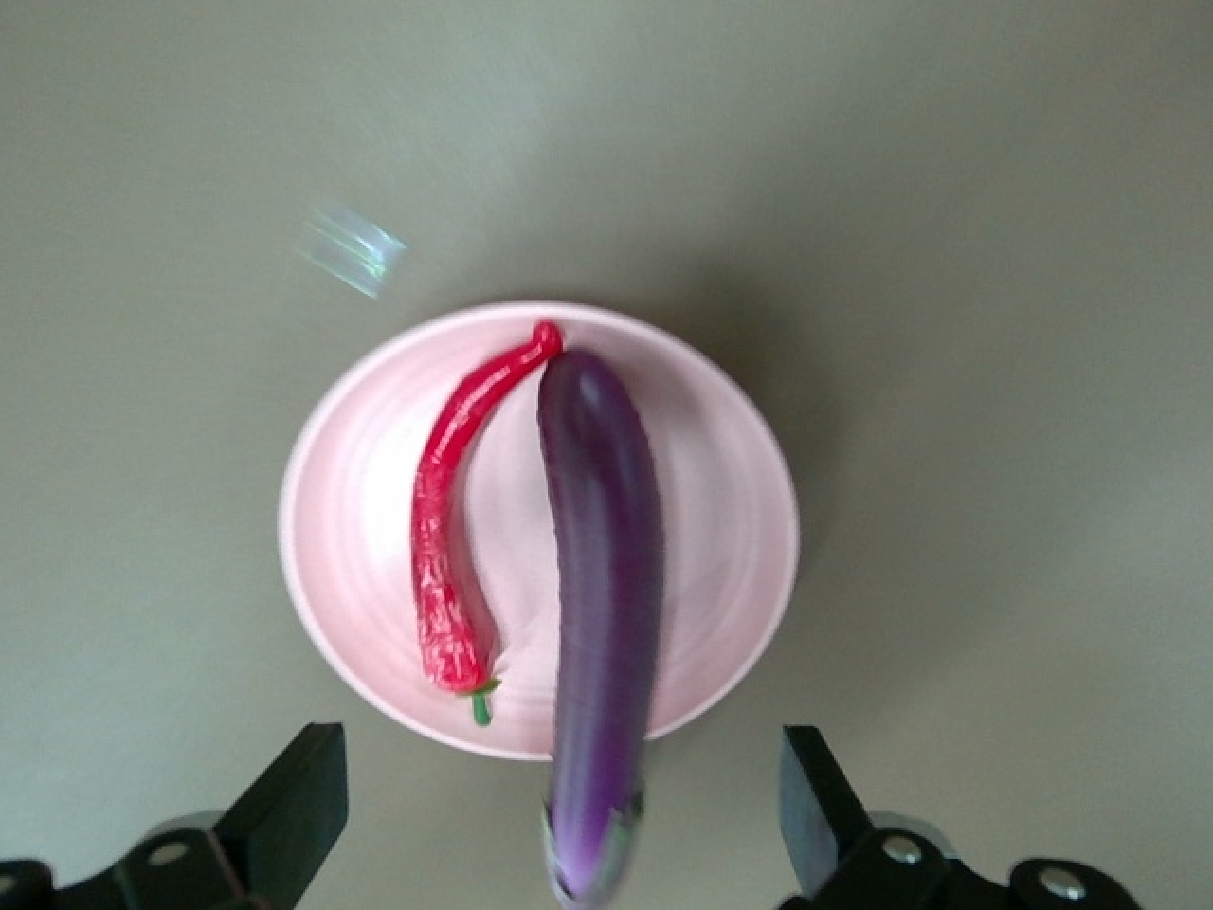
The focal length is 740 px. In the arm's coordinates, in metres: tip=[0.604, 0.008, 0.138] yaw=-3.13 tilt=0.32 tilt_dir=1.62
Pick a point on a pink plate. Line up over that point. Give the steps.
Pink plate: pixel (723, 473)
Where the gripper would land: (577, 540)
Error right in the image ≈ 0.056 m
Error up in the image ≈ 0.003 m
Image right, in the arm's axes = (cos(yaw), sin(yaw)) = (cos(-3.13), sin(-3.13)) = (-1.000, -0.012)
Image up, in the arm's axes = (-sin(yaw), cos(yaw)) = (0.012, -1.000)
Move = error right × image right + error up × image up = 0.056 × (-1.000, -0.012) + 0.003 × (0.012, -1.000) = (-0.056, -0.004) m
New position = tip + move = (0.604, 0.008) + (-0.056, -0.004) = (0.548, 0.004) m
Distance to move = √((-0.056)² + (-0.004)²) = 0.056 m
Lined up to begin with (within 0.02 m)? 0.056 ≥ 0.02, so no
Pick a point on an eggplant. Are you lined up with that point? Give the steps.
Eggplant: pixel (603, 497)
Where the gripper would land: (577, 540)
Error right in the image ≈ 0.009 m
Error up in the image ≈ 0.016 m
Image right, in the arm's axes = (cos(yaw), sin(yaw)) = (cos(-3.13), sin(-3.13)) = (-1.000, -0.012)
Image up, in the arm's axes = (-sin(yaw), cos(yaw)) = (0.012, -1.000)
Move = error right × image right + error up × image up = 0.009 × (-1.000, -0.012) + 0.016 × (0.012, -1.000) = (-0.009, -0.016) m
New position = tip + move = (0.604, 0.008) + (-0.009, -0.016) = (0.595, -0.008) m
Distance to move = √((-0.009)² + (-0.016)²) = 0.018 m
Lined up (within 0.02 m)? 0.018 < 0.02, so yes
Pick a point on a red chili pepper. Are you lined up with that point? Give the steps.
Red chili pepper: pixel (457, 634)
Where the gripper would land: (577, 540)
Error right in the image ≈ -0.051 m
Error up in the image ≈ -0.054 m
Image right, in the arm's axes = (cos(yaw), sin(yaw)) = (cos(-3.13), sin(-3.13)) = (-1.000, -0.012)
Image up, in the arm's axes = (-sin(yaw), cos(yaw)) = (0.012, -1.000)
Move = error right × image right + error up × image up = -0.051 × (-1.000, -0.012) + (-0.054) × (0.012, -1.000) = (0.050, 0.055) m
New position = tip + move = (0.604, 0.008) + (0.050, 0.055) = (0.654, 0.063) m
Distance to move = √(0.050² + 0.055²) = 0.074 m
Lined up (within 0.02 m)? 0.074 ≥ 0.02, so no
